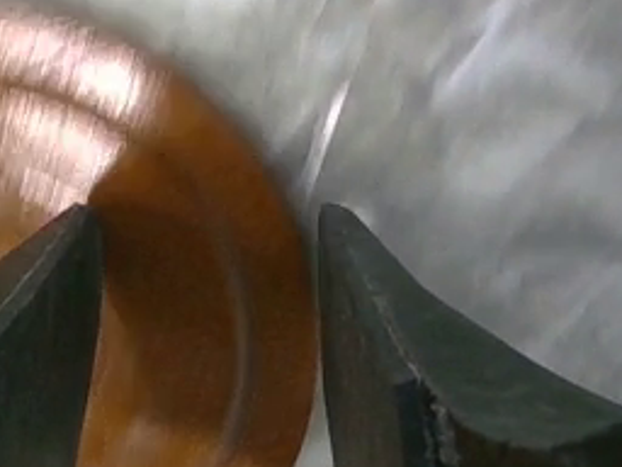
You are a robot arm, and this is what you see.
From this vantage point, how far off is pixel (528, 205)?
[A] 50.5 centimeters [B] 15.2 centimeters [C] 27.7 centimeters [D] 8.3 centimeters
[B]
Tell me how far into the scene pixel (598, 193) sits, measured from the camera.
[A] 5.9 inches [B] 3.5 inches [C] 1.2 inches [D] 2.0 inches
[A]
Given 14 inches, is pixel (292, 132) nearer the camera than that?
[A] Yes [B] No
[A]
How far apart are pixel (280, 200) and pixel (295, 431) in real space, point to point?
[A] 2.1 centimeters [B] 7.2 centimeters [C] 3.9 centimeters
[C]
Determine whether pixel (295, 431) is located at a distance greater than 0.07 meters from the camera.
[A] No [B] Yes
[B]
